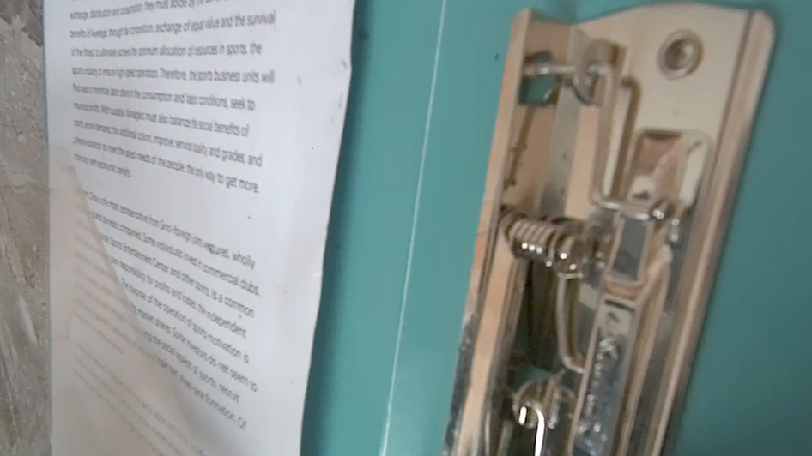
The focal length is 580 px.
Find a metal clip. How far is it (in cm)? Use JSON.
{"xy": [629, 95], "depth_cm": 8.1}
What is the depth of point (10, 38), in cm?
29.0
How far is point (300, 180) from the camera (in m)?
0.135
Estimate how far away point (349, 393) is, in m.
0.131
